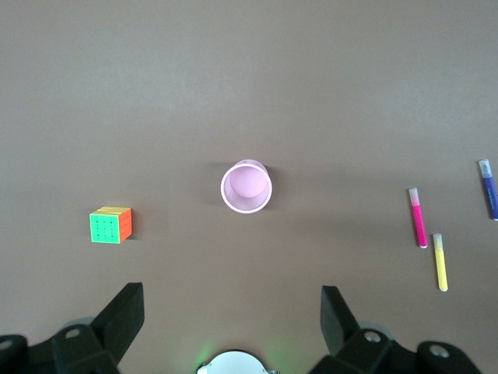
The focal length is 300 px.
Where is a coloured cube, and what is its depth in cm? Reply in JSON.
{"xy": [110, 221], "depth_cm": 60.0}
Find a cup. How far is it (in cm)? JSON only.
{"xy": [246, 183], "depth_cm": 62.2}
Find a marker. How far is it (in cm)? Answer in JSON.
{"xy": [414, 192], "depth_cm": 61.3}
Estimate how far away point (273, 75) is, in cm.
58.5
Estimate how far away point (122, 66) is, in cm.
59.5
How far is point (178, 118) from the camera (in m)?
0.611
